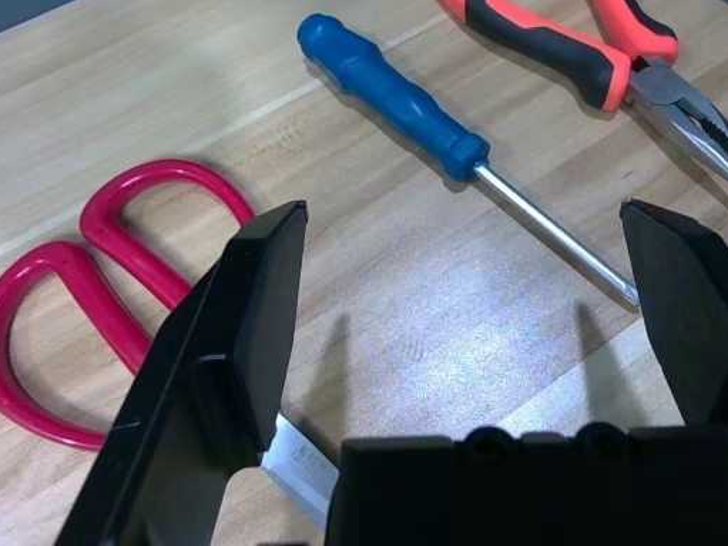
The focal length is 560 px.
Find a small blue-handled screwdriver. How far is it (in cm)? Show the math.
Position in the image: (351, 57)
Endpoints: (456, 179), (488, 142)
Size in the image = √((488 − 456)² + (179 − 142)²) = 49 px
Real size ≈ 1.7 cm
Depth = focal length × real size ÷ size in the image = 560 × 1.7 ÷ 49 = 19.4 cm
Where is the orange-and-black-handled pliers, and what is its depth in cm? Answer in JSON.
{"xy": [628, 69], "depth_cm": 20.7}
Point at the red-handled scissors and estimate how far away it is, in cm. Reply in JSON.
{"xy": [66, 260], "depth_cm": 18.6}
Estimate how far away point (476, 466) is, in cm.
6.0
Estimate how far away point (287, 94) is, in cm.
22.0
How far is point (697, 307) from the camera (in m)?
0.097
